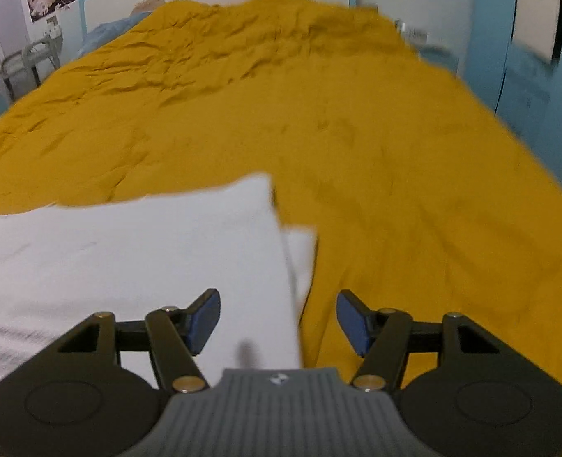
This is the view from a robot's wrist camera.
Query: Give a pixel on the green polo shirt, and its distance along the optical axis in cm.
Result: I don't see any green polo shirt in this image.
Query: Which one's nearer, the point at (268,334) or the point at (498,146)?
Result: the point at (268,334)
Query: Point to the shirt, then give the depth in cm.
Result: (119,250), 28.0 cm
